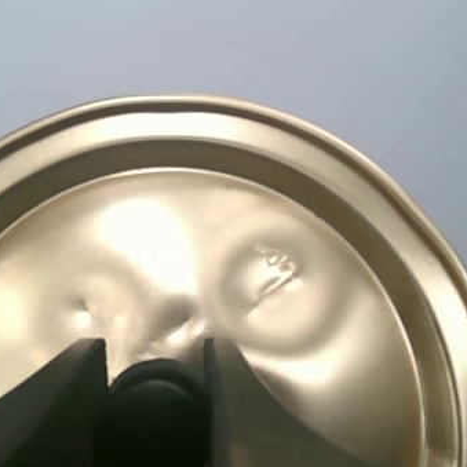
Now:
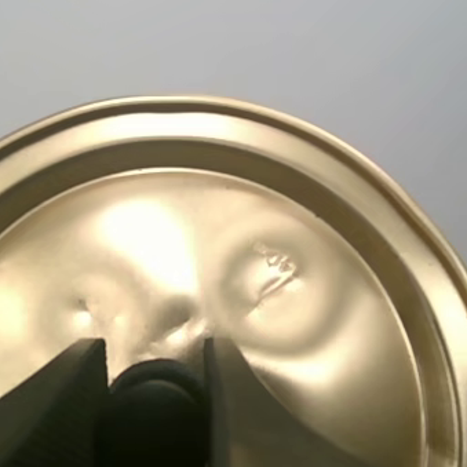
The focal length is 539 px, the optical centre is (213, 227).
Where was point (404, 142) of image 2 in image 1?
[403, 142]
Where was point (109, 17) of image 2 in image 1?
[108, 17]
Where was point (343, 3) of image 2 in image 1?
[343, 3]
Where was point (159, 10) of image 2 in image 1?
[158, 10]
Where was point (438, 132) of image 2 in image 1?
[438, 133]
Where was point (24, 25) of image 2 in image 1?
[23, 25]
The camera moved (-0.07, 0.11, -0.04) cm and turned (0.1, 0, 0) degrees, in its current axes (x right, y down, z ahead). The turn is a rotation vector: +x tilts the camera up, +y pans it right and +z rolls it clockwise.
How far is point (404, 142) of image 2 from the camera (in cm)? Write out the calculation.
In image 1: (403, 142)
Lens distortion: small
With the camera's turn undone = (403, 142) rotated by (-0.1, 0, 0) degrees = (403, 143)
Shift in x = 403 - 404 = -1 px, too small to triangulate
Depth by eye ≈ 46.9 cm
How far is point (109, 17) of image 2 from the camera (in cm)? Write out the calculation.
In image 1: (108, 17)
Lens distortion: small
With the camera's turn undone = (108, 17) rotated by (-0.1, 0, 0) degrees = (108, 18)
Shift in x = 108 - 109 = -1 px, too small to triangulate
Depth by eye ≈ 47.7 cm
